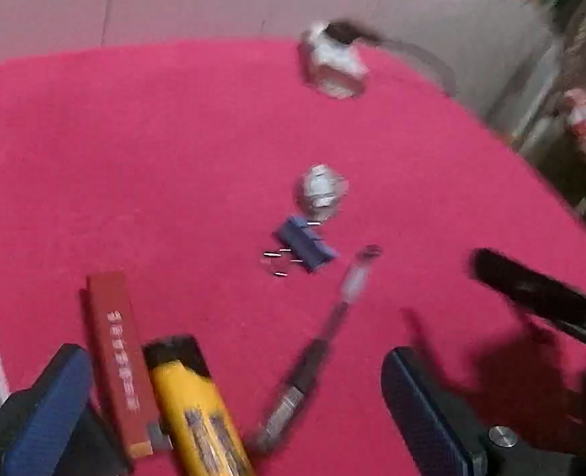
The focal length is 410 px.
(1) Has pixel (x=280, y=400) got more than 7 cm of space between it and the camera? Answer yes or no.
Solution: Yes
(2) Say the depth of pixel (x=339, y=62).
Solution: 39.1 cm
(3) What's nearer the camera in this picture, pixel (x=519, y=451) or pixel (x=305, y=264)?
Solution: Pixel (x=519, y=451)
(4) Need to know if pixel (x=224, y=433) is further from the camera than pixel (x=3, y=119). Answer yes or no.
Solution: No
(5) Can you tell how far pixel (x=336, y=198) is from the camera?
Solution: 26.3 cm
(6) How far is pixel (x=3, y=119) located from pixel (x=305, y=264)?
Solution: 21.7 cm
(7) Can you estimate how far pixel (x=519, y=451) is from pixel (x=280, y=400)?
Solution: 11.9 cm
